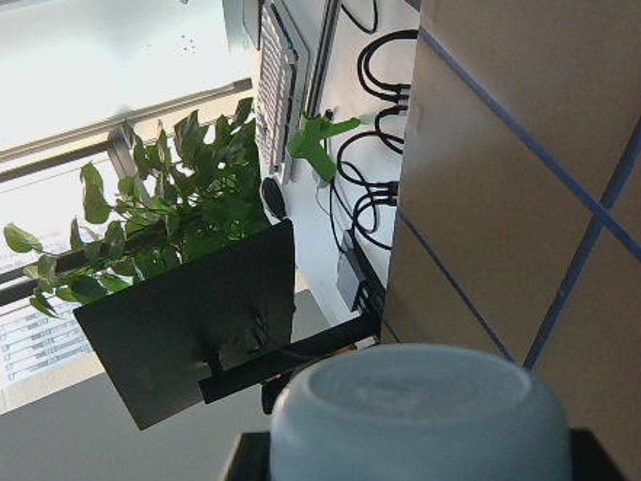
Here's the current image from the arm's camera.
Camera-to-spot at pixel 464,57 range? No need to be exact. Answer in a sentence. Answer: Its depth is about 537 millimeters.
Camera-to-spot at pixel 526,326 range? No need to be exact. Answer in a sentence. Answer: Its depth is about 601 millimeters.
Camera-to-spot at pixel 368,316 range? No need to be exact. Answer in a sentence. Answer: Its depth is about 1173 millimeters.
